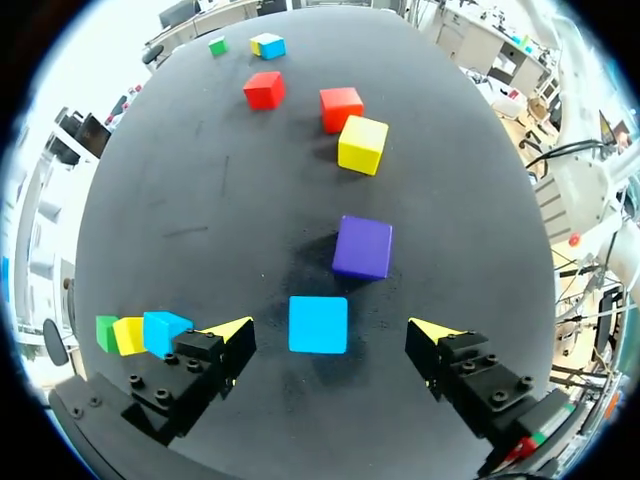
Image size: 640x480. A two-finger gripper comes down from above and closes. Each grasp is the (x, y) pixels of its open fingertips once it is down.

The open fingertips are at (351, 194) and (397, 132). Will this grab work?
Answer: Yes

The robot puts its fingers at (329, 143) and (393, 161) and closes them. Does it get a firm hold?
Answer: Yes

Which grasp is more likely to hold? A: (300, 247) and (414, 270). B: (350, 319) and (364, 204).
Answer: A

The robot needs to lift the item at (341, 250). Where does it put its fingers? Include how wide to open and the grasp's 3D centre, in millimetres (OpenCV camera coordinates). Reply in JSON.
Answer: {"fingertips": [[318, 247], [398, 261]], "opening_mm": 53, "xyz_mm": [19, 7, 133]}

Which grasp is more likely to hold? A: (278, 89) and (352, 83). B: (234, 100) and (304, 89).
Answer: B

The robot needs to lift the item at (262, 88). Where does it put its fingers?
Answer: [[239, 109], [293, 85]]

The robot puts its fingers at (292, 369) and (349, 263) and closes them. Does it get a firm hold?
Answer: No

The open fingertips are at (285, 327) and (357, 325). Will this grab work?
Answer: Yes

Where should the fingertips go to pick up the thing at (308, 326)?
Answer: [[280, 318], [361, 320]]

